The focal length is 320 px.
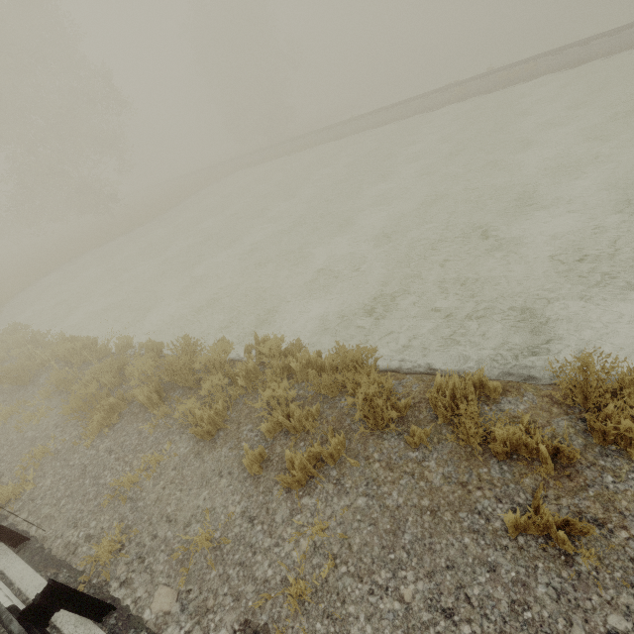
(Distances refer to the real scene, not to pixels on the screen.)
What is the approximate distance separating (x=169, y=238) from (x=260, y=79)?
31179mm

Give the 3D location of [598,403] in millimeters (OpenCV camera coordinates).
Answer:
(2738, 842, 3080)

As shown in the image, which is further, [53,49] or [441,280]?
[53,49]

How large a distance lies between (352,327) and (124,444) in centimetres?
445

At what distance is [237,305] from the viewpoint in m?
9.10

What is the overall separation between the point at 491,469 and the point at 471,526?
0.59 m

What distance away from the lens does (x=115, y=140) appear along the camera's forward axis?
1104 inches

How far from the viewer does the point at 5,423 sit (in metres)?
6.79

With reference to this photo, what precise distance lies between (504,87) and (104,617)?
2994cm

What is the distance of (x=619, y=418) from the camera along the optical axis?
2.85 m

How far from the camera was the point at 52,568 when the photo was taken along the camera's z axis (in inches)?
144

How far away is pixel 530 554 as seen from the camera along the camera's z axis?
252 centimetres

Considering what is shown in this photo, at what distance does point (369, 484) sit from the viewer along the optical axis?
11.0 feet

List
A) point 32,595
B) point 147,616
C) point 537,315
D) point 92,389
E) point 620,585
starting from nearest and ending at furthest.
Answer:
point 620,585, point 147,616, point 32,595, point 537,315, point 92,389

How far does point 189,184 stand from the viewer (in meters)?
32.9

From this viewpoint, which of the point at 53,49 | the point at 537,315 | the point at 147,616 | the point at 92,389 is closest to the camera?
the point at 147,616

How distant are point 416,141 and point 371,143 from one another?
5486 mm

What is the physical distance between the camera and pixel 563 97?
16.7 meters

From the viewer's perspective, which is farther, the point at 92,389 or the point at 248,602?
the point at 92,389

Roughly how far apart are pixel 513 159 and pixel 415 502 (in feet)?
41.7

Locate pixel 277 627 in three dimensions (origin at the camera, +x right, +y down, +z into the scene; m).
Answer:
(-0.33, 2.61, 2.66)

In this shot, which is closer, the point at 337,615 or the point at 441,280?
the point at 337,615
